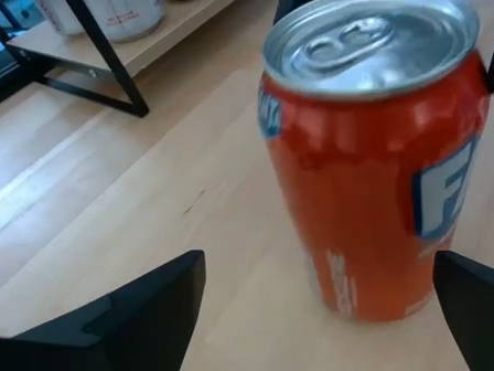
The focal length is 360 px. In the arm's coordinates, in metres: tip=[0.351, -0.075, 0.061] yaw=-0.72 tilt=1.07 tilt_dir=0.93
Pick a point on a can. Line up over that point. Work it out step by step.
Can: at (375, 95)
Spot straight below the gripper: (329, 344)
Error right in the picture ≈ 0.019 m
Error up in the picture ≈ 0.015 m
Picture right, in the arm's axes = (cos(yaw), sin(yaw)) = (cos(-0.72), sin(-0.72)) = (0.752, -0.659)
Picture up, in the arm's axes = (-sin(yaw), cos(yaw)) = (0.659, 0.752)
Move = error right × picture right + error up × picture up = 0.019 × (0.752, -0.659) + 0.015 × (0.659, 0.752) = (0.024, -0.001) m
Goal = tip + move = (0.351, -0.075) + (0.024, -0.001) = (0.375, -0.076) m
Length of the move = √(0.024² + (-0.001)²) = 0.024 m
Already lined up (within 0.02 m)? 0.024 ≥ 0.02, so no
